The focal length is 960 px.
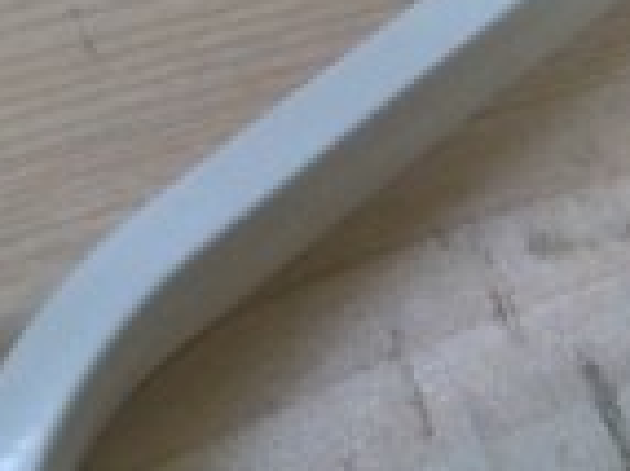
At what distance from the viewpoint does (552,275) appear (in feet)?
0.354

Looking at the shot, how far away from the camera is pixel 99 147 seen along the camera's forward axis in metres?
0.113

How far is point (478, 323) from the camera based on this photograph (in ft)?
0.346

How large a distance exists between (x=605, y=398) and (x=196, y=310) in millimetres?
44

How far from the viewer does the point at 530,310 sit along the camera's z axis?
0.348ft

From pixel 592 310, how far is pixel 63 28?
7.3cm

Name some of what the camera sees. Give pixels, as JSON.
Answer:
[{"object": "white ring", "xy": [350, 147]}]

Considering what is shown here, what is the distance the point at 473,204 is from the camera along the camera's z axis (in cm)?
11.1

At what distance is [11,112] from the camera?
11.5cm

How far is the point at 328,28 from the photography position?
121mm

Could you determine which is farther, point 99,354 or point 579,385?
point 579,385

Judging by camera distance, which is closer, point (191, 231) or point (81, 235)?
point (191, 231)

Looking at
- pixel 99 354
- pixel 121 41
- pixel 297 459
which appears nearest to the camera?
pixel 99 354

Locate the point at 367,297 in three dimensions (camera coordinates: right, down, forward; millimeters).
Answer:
(6, 7, 106)

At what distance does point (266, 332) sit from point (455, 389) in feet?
0.069

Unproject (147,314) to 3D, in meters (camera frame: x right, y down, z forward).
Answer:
(-0.014, 0.007, 0.081)

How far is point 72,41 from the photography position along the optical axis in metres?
0.119

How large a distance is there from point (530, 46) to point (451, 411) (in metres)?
0.043
